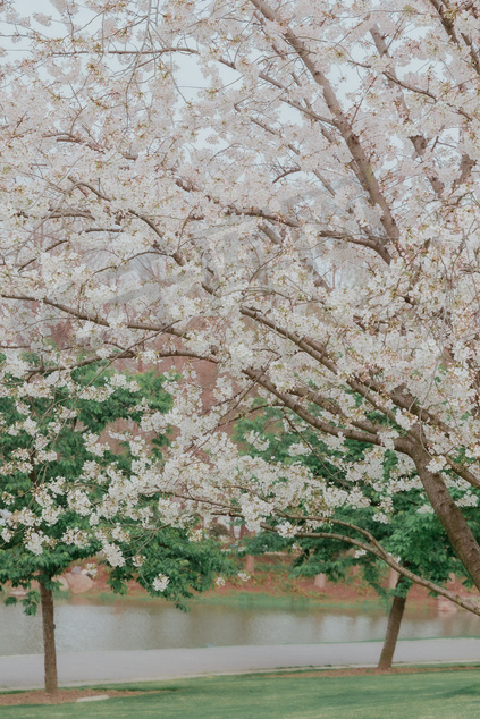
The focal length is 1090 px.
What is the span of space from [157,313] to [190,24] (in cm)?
212

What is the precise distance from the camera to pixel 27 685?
20.0 metres

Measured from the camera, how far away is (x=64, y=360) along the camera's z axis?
7504 mm

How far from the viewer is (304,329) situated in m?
7.11

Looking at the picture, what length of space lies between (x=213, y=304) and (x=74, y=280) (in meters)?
0.88

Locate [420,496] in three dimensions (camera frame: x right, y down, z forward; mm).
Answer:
(2882, 2172, 17737)

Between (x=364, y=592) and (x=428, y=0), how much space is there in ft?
128

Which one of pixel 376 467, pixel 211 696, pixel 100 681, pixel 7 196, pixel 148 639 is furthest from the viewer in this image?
pixel 148 639

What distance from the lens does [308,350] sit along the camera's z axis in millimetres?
7373

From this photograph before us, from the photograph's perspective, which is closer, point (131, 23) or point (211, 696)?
point (131, 23)

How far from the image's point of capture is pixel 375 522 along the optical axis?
20817 mm

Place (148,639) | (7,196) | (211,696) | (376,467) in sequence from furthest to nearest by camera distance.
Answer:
(148,639)
(211,696)
(376,467)
(7,196)

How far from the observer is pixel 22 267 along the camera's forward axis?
7.18 metres

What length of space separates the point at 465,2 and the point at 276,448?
598 inches

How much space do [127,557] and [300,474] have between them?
32.5 ft

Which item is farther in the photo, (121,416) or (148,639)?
(148,639)

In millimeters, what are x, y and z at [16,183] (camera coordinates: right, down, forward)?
(-1418, -1118, 6774)

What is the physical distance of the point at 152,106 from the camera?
7.68 metres

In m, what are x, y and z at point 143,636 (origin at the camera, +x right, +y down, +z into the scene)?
(-2.66, 7.58, 30.36)

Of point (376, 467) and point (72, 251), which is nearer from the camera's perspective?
point (72, 251)

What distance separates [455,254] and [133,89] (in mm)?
2602

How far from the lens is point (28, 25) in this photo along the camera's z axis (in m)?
8.58

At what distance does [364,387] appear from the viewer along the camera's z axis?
7.20 m
